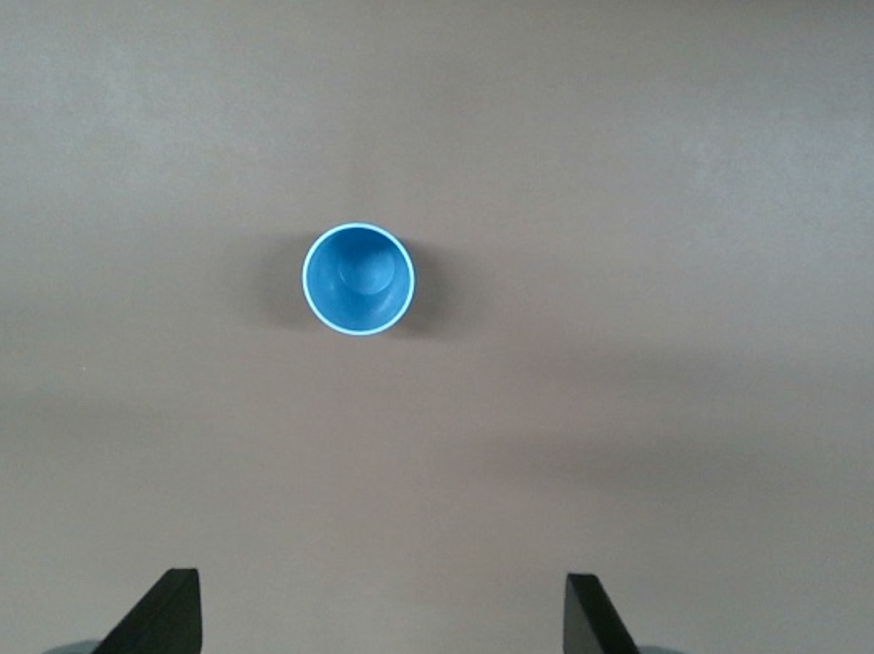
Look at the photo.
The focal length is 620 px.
### Up or down relative to the camera picture to get the arm pointing at the light-blue cup at pixel (x=358, y=270)?
up

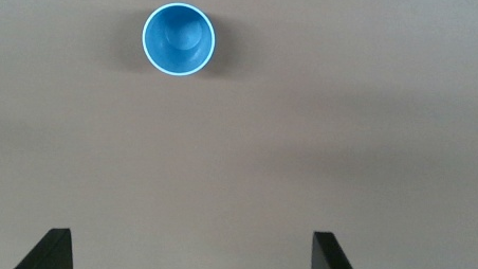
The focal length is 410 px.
### Up or down relative to the camera picture to get the arm pointing at the light-blue cup at pixel (x=179, y=35)?
up

